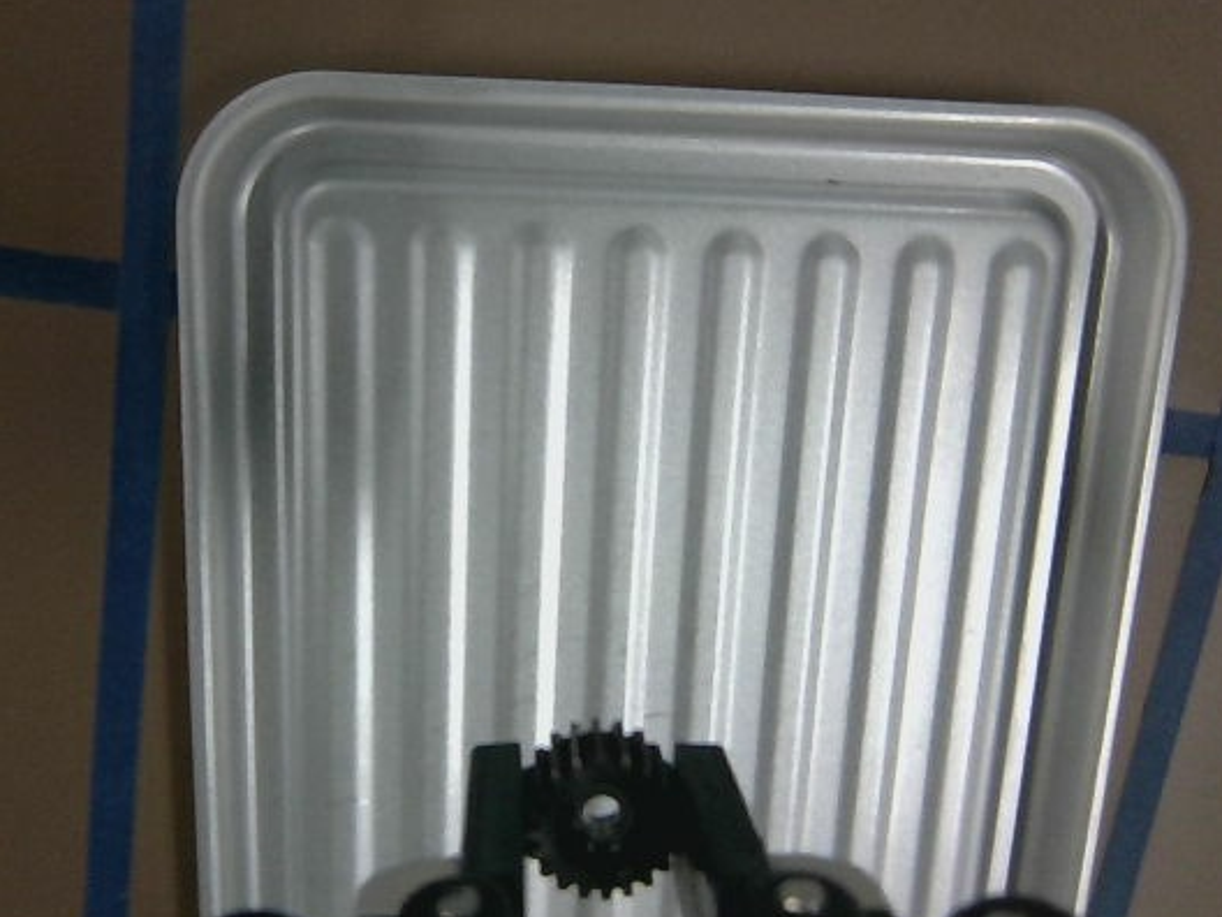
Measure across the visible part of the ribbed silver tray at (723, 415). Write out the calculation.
True size: about 20.4 cm
Edge pixels: (188, 503), (1146, 503)
Size in the image = 1146 - 188 = 958 px
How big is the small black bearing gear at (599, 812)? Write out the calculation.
True size: about 2.3 cm
Edge pixels: (599, 725), (599, 890)
Size in the image = 890 - 725 = 165 px
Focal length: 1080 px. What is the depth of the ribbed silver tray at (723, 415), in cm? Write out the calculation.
Depth = focal length * true size / size in the image = 1080 * 20.4 / 958 = 23.0 cm
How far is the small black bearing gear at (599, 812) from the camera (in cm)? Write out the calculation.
Depth = focal length * true size / size in the image = 1080 * 2.3 / 165 = 15.1 cm
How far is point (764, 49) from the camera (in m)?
0.218
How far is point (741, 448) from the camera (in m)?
0.230
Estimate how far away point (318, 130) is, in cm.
21.2
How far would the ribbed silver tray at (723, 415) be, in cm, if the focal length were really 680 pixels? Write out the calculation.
Depth = focal length * true size / size in the image = 680 * 20.4 / 958 = 14.5 cm
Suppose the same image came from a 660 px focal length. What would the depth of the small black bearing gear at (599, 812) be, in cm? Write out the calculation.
Depth = focal length * true size / size in the image = 660 * 2.3 / 165 = 9.2 cm
